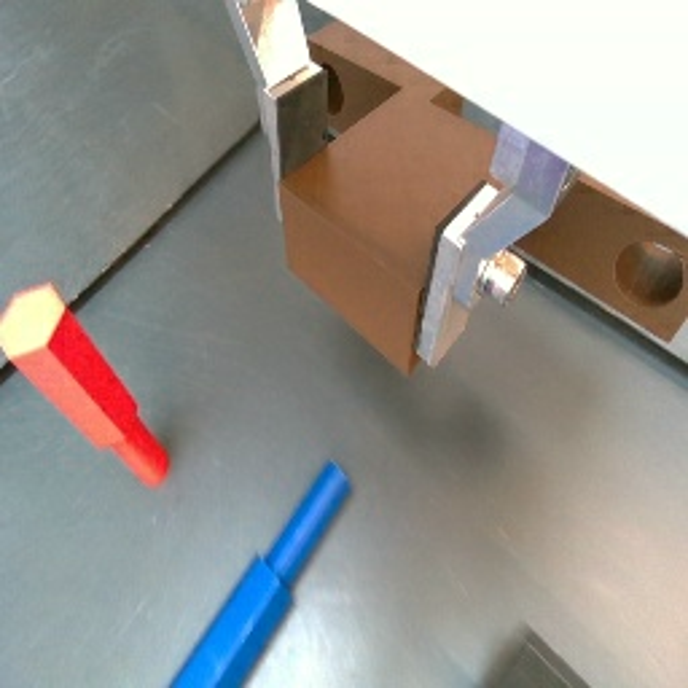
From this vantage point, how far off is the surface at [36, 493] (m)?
0.218 m.
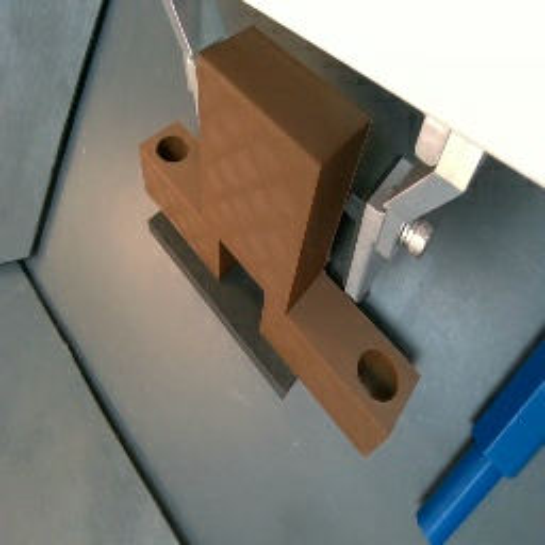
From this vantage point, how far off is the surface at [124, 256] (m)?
0.278 m.
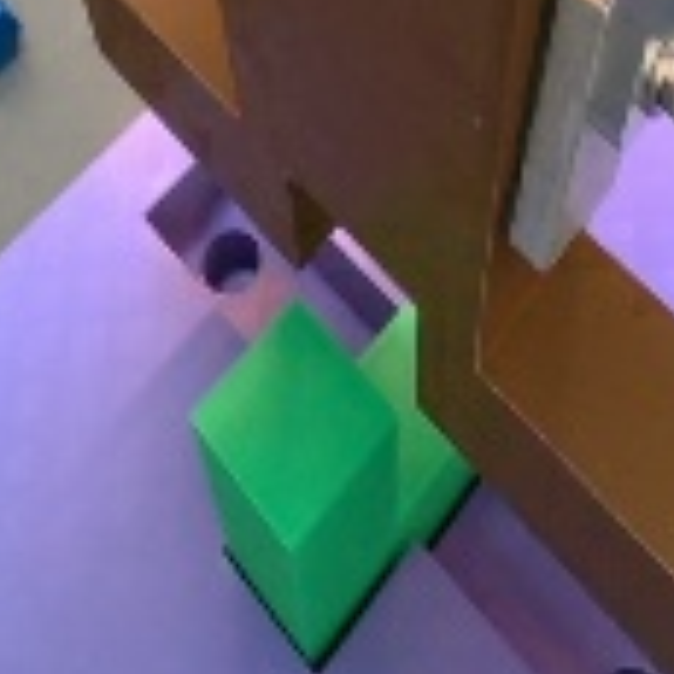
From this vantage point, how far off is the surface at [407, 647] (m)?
0.222 m.
